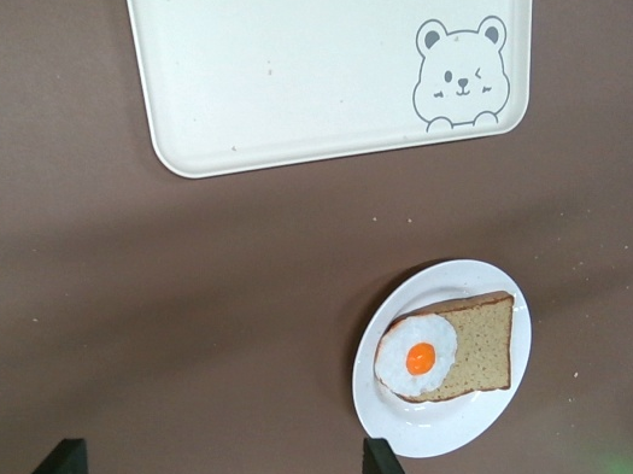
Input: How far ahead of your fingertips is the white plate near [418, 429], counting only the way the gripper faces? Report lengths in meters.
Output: 0.339
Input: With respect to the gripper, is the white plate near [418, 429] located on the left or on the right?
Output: right
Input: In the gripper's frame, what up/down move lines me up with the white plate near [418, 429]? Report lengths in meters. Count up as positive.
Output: -0.143
